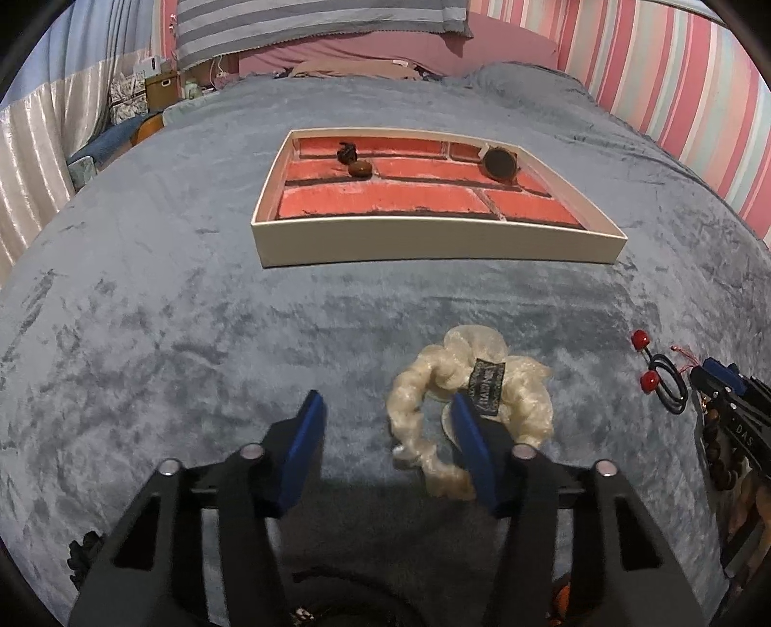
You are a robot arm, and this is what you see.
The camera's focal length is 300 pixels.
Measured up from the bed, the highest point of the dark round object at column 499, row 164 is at 32 mm.
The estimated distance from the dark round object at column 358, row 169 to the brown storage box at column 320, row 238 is 151 mm.
